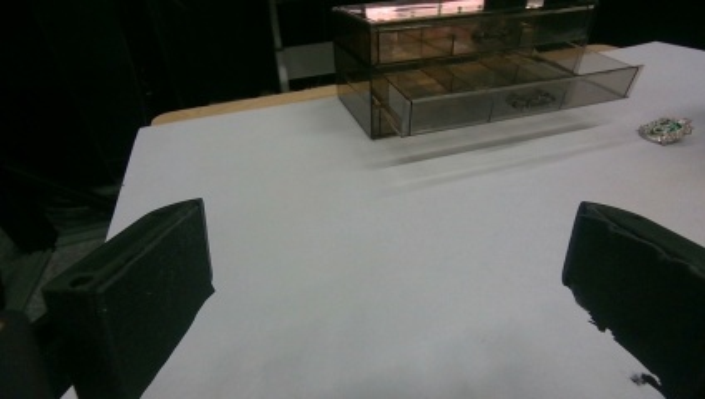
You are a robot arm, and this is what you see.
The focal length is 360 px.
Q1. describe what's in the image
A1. Two dark gripper fingers reach over a white surface toward a see-through drawer organizer with a drawer pulled open, and a small silver ornament with green bits sits off to the right.

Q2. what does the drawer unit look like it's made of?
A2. It looks like it's made of clear, smoky-tinted plastic.

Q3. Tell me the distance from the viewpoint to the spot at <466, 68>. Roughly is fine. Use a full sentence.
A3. Along the camera's viewing axis, the spot at <466, 68> is 35 centimeters out.

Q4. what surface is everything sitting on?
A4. a white tabletop

